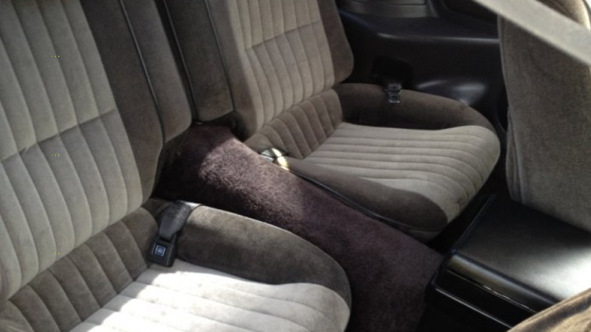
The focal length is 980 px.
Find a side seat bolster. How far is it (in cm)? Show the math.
Location: (257, 252)
Opposite edges: (183, 229), (346, 279)
Apparent size = sqrt((346 - 183)**2 + (279 - 229)**2) = 170 px
True size ~ 27.3 cm
Distance = focal length * true size / apparent size = 980 * 27.3 / 170 = 157.4 cm
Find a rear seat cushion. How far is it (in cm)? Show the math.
Location: (389, 156)
Opposite edges: (261, 128), (489, 172)
Apparent size = sqrt((489 - 261)**2 + (172 - 128)**2) = 232 px
True size ~ 44.9 cm
Distance = focal length * true size / apparent size = 980 * 44.9 / 232 = 189.7 cm
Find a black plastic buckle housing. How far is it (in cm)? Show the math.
Location: (169, 233)
Opposite edges: (155, 263), (183, 201)
Apparent size = sqrt((183 - 155)**2 + (263 - 201)**2) = 68 px
True size ~ 11.1 cm
Distance = focal length * true size / apparent size = 980 * 11.1 / 68 = 160.0 cm
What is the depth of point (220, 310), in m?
1.490
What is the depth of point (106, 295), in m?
1.545
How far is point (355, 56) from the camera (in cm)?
211.3
